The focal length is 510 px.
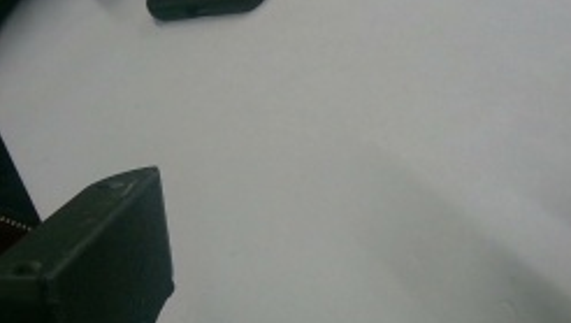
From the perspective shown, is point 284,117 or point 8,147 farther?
point 8,147

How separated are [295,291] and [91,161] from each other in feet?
0.456

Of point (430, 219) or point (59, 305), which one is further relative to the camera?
point (430, 219)

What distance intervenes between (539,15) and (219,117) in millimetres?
129

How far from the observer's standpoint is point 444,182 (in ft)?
0.487

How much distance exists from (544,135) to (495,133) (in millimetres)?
14

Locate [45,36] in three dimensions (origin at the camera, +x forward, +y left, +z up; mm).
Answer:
(357, 156, 81)

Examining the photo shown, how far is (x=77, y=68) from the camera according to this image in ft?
1.009

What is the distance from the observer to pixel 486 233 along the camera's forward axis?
13.3cm

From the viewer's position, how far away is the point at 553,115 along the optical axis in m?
0.142

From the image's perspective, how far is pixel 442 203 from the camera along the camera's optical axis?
145 millimetres

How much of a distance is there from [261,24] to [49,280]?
194 mm

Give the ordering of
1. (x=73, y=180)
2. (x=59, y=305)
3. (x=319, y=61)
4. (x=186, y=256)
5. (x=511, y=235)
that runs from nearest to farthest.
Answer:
(x=59, y=305), (x=511, y=235), (x=186, y=256), (x=319, y=61), (x=73, y=180)

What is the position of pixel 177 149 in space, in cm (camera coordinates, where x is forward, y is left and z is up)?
(22.2, 4.5, 0.4)

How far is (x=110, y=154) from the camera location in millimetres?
244

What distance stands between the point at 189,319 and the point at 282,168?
0.061 metres

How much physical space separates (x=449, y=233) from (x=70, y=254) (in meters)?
0.102

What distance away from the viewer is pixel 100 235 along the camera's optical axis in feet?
0.252

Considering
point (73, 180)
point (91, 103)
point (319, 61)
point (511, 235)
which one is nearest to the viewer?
point (511, 235)

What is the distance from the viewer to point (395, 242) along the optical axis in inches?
5.73

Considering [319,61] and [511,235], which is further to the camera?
[319,61]

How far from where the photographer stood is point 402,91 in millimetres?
177

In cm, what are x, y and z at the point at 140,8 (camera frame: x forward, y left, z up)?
(30.9, 8.2, 8.8)
